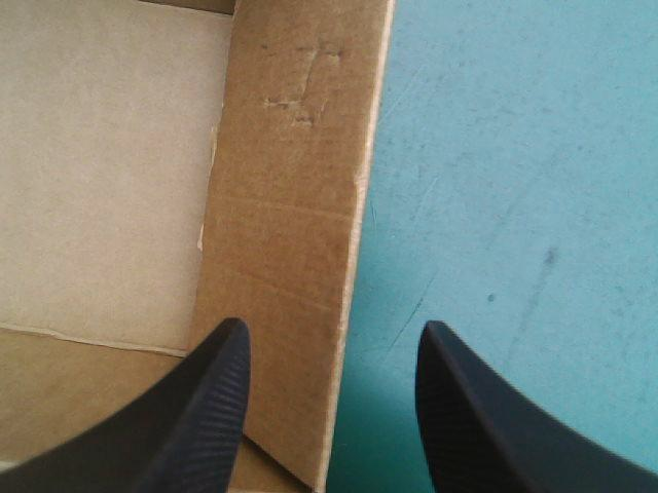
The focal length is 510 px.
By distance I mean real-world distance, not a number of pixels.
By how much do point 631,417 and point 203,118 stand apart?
267 millimetres

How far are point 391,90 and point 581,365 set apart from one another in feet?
0.56

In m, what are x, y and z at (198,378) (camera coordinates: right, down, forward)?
(-0.023, 0.027, 0.089)

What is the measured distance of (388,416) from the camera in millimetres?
261

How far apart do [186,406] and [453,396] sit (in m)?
0.05

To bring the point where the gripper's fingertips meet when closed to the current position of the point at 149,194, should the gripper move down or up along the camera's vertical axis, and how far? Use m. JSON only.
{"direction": "up", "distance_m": 0.047}

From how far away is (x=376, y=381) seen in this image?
0.26 metres

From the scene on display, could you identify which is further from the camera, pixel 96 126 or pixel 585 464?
pixel 96 126

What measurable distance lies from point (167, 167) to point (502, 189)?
6.78 inches

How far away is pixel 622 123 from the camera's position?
10.35 inches

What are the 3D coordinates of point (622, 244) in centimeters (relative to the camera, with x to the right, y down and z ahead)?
(15.0, 1.1, 26.2)

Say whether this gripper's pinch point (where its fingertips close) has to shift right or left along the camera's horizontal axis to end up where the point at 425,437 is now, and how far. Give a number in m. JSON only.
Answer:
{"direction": "right", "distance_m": 0.020}

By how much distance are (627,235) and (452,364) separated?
211 mm

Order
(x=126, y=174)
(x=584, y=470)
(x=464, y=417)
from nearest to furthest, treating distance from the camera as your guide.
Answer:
1. (x=584, y=470)
2. (x=464, y=417)
3. (x=126, y=174)

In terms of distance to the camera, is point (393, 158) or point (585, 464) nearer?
point (585, 464)

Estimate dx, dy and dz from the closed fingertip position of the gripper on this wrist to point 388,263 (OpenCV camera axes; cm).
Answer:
(3.0, -1.1, 14.0)

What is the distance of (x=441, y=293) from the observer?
26.2 centimetres

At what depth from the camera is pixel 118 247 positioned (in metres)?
0.26

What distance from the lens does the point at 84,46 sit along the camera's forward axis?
0.26 metres

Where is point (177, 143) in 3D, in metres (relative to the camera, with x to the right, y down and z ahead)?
(-0.077, -0.041, 0.261)

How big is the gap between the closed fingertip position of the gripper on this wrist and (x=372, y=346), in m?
0.14

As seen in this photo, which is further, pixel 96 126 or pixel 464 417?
pixel 96 126

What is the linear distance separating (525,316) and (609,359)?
0.155 feet

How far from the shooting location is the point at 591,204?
10.32 inches

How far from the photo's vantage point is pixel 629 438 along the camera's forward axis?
0.855ft

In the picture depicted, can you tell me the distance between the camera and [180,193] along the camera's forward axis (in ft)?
0.85

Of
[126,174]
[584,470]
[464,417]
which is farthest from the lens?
[126,174]
